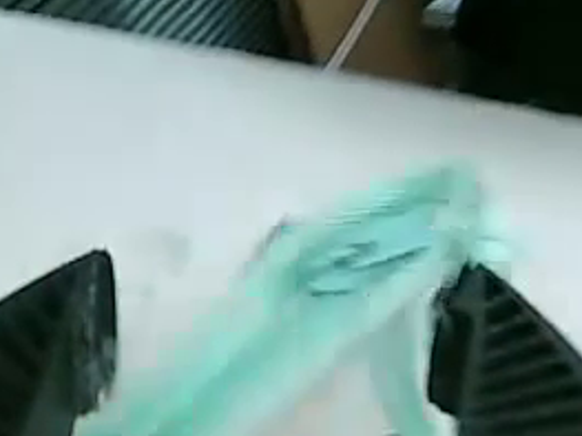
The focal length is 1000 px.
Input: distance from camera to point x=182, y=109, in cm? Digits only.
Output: 55.3
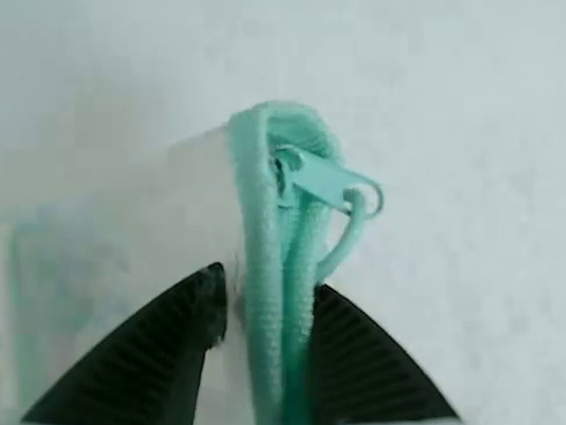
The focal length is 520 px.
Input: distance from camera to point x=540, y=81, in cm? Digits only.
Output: 23.8
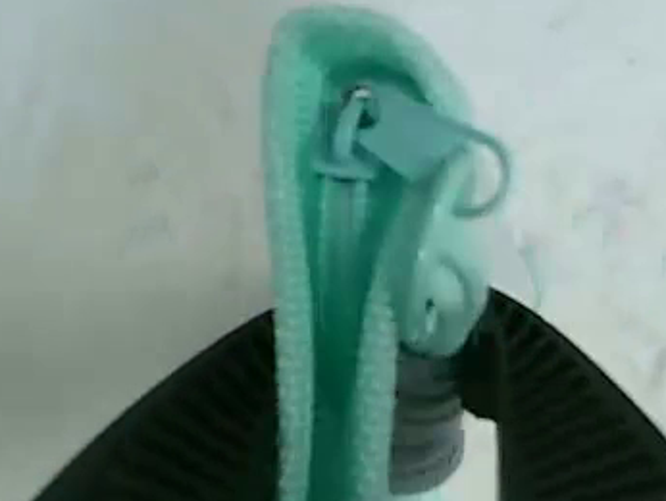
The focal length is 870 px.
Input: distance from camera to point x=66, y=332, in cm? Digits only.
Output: 32.3
